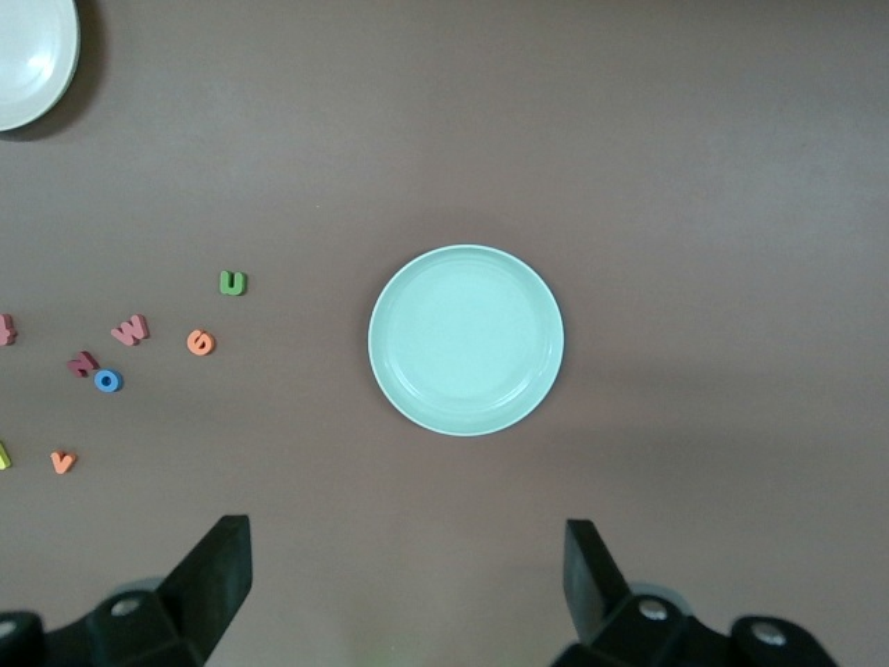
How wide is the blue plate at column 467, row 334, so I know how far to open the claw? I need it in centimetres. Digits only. 19.8
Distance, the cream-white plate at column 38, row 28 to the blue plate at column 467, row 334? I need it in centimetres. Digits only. 50.3
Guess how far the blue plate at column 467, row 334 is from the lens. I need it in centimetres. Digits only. 56.5
